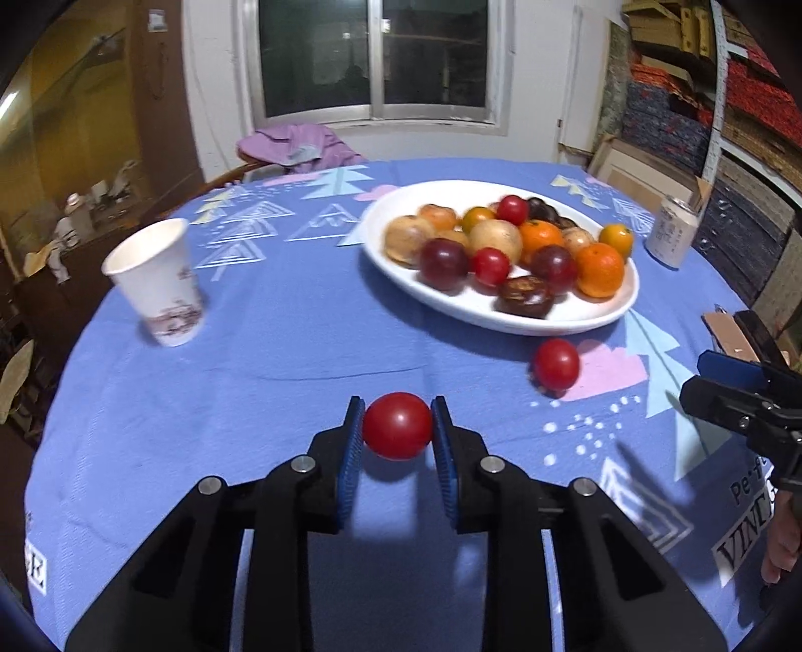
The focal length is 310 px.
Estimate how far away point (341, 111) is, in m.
1.098
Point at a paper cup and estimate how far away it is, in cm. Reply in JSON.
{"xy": [158, 281], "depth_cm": 16.1}
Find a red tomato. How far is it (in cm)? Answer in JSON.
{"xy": [397, 425], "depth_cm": 10.6}
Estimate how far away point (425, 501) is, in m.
0.130
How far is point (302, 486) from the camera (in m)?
0.071
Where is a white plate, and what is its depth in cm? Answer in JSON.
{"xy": [481, 314], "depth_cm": 16.8}
